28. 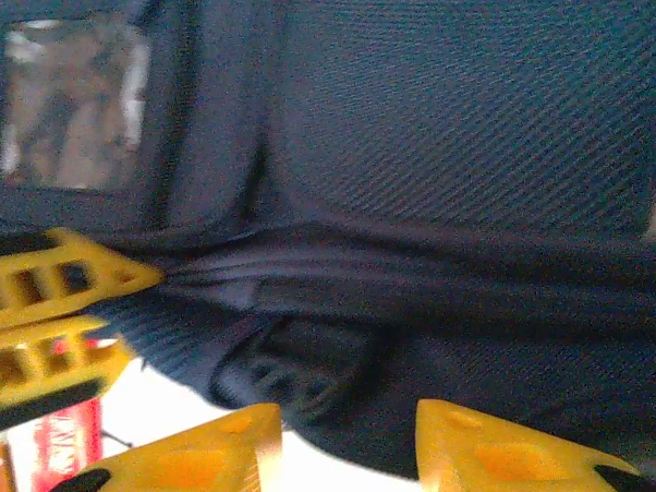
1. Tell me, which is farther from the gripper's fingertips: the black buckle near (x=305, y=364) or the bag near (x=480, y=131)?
the bag
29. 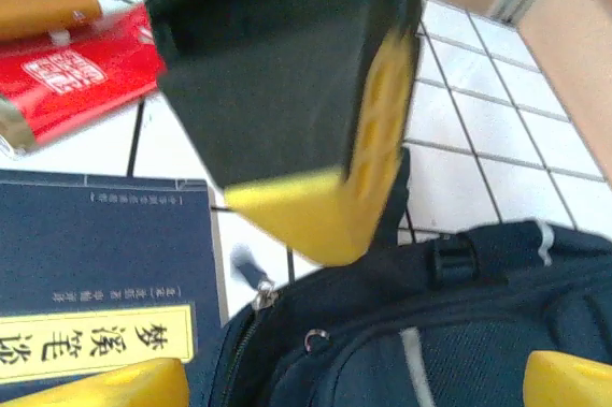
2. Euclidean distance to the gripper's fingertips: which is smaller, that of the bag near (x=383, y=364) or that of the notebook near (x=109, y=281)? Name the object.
the bag
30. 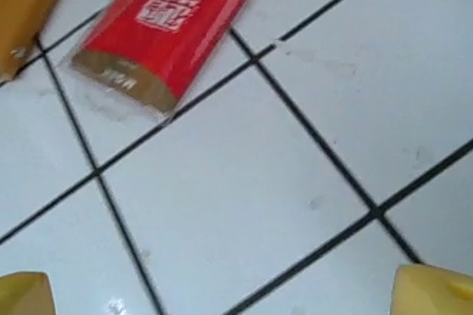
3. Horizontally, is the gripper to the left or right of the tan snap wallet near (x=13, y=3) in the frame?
right
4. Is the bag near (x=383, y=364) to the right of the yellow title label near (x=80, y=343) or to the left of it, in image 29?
right
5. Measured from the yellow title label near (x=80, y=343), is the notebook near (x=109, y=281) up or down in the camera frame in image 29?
up
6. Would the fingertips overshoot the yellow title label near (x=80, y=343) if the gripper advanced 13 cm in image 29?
yes
